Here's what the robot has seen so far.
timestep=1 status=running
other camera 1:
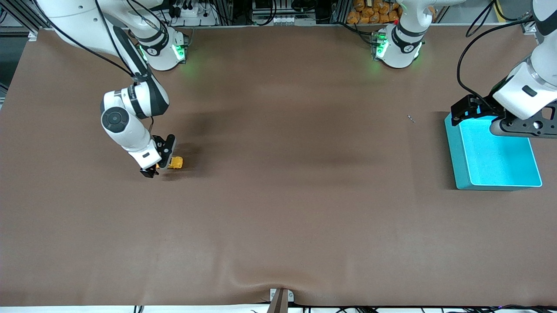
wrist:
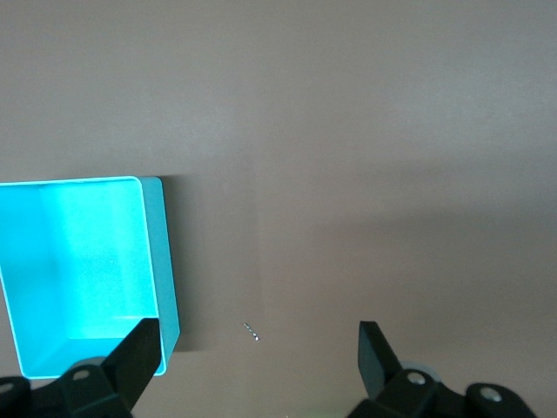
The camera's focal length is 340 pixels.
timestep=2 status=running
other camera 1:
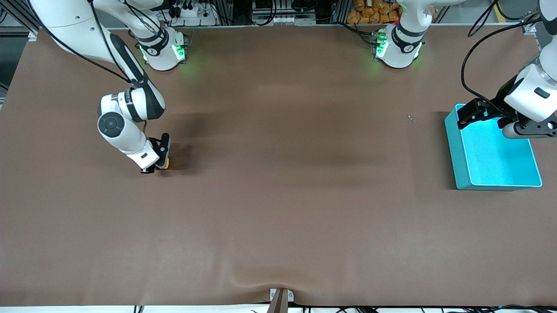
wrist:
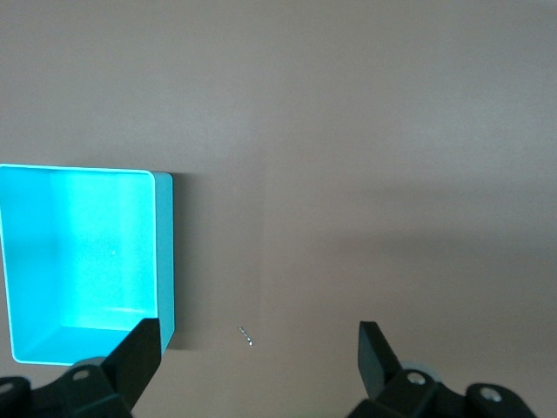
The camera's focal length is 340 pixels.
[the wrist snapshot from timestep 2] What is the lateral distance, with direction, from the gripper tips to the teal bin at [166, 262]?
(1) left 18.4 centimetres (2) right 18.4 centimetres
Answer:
(1)
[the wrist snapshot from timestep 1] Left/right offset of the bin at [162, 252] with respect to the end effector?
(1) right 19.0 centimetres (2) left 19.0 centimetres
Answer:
(2)
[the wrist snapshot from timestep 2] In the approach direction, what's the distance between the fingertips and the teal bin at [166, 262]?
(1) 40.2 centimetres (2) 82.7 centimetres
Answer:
(1)
